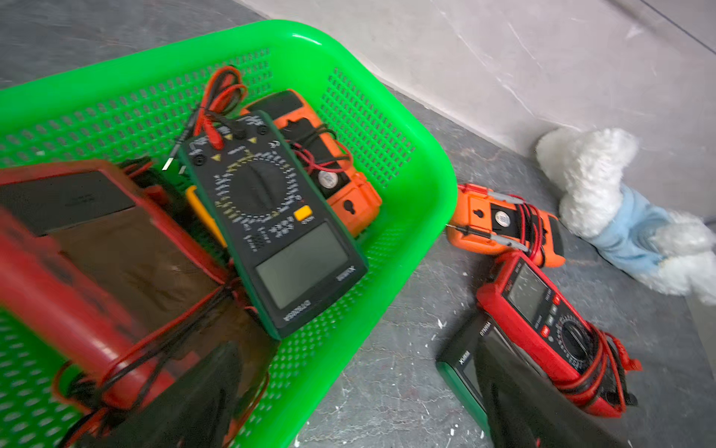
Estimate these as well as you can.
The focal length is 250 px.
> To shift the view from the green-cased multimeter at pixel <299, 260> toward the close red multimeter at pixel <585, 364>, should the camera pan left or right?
Right
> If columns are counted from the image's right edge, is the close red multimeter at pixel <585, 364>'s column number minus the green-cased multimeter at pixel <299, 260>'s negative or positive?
Negative
